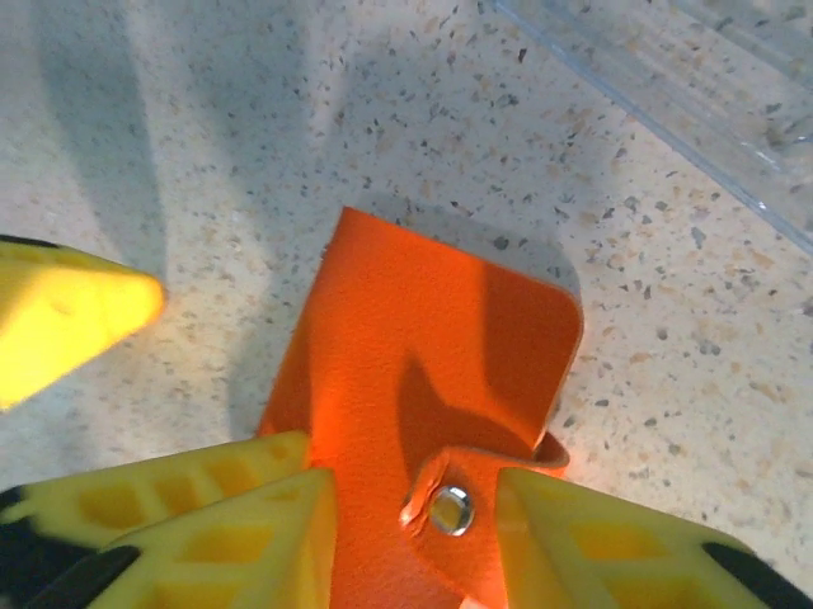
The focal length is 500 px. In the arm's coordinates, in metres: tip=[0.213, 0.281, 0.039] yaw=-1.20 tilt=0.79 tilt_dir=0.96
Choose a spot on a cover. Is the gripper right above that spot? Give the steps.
Cover: pixel (395, 355)
Spot straight below the gripper: (442, 484)
Offset right in the picture: about -0.013 m
Offset up in the picture: about 0.028 m
Picture right, in the arm's axes = (cos(yaw), sin(yaw)) = (cos(-1.20), sin(-1.20)) = (0.362, -0.932)
Picture up, in the arm's axes = (-sin(yaw), cos(yaw)) = (0.932, 0.362)
Move = offset right * picture right + offset up * picture up = -0.013 * (0.362, -0.932) + 0.028 * (0.932, 0.362) = (0.021, 0.022) m
New position = tip + move = (0.213, 0.281) + (0.021, 0.022) = (0.234, 0.303) m
Distance to move = sqrt(0.021^2 + 0.022^2) = 0.030 m
Lined up (within 0.02 m)? 0.030 >= 0.02, so no
